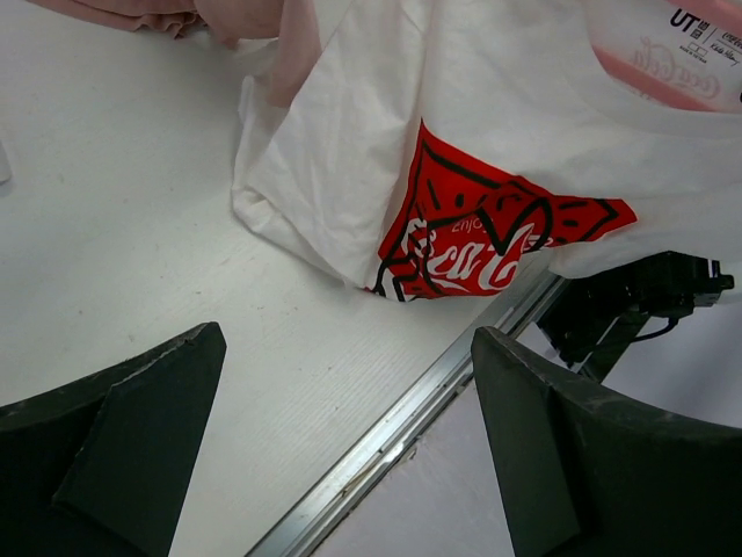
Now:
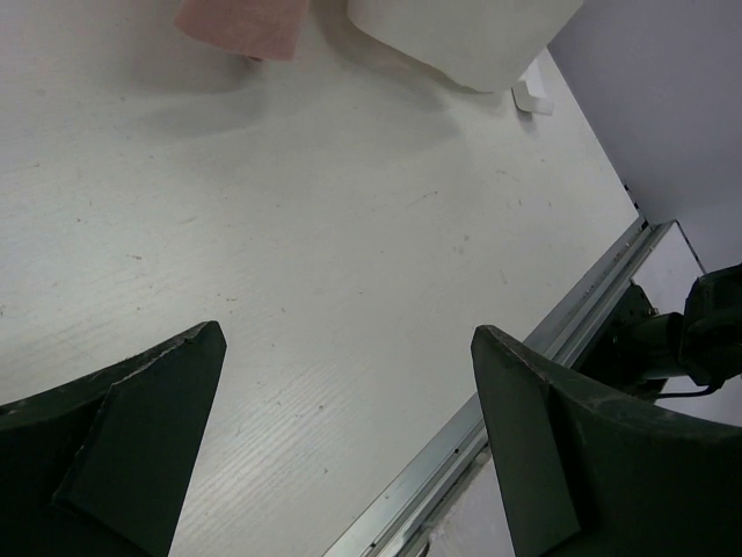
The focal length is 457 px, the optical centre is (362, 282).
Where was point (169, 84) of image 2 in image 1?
[198, 169]
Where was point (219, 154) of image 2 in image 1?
[239, 210]
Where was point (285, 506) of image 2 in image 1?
[312, 430]
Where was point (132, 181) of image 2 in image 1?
[188, 244]
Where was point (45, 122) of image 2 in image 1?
[132, 220]
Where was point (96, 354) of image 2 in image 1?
hidden
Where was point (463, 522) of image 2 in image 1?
[442, 434]
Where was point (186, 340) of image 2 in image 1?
on the gripper
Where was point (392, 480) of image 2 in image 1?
[385, 410]
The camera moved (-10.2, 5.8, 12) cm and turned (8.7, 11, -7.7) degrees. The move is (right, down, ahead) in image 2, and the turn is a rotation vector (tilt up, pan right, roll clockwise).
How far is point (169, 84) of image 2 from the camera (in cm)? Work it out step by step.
Same point in image 1: (198, 169)
Lens distortion: small
Without the rotation = (198, 169) rotated by (-8.7, -11, 7.7) degrees = (111, 206)
Shift in y = 206 - 84 = 122 px
Pixels from centre = 206 - 282 = -76 px
Depth = (focal length · move down - pixels from centre · move ahead) / shift = (457 · 5.8 - (-76) · 12) / 122 = (2650.6 - (-912)) / 122 = 3562.6 / 122 = 29.2 cm
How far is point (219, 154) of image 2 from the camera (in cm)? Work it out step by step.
Same point in image 1: (239, 210)
Lens distortion: small
Without the rotation = (239, 210) rotated by (-8.7, -11, 7.7) degrees = (148, 255)
Shift in y = 255 - 154 = 101 px
Pixels from centre = 255 - 282 = -27 px
Depth = (focal length · move down - pixels from centre · move ahead) / shift = (457 · 5.8 - (-27) · 12) / 101 = (2650.6 - (-324)) / 101 = 2974.6 / 101 = 29.5 cm
